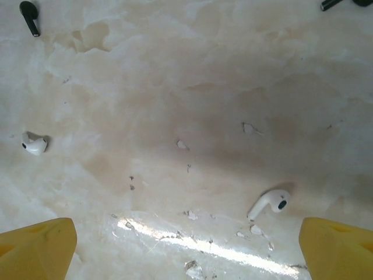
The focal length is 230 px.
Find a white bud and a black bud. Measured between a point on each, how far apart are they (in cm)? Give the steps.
White bud: pixel (272, 197), depth ~ 15.3 cm
Black bud: pixel (29, 17), depth ~ 21.4 cm
Offset in the image plane ~ 25.8 cm
Depth offset = 21.4 - 15.3 = 6.1 cm
Straight-line distance = sqrt(offset in the image plane**2 + depth offset**2) = sqrt(25.8**2 + 6.1**2) = 26.5 cm
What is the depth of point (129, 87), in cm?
19.3
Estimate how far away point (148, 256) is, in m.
0.185
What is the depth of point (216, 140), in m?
0.172
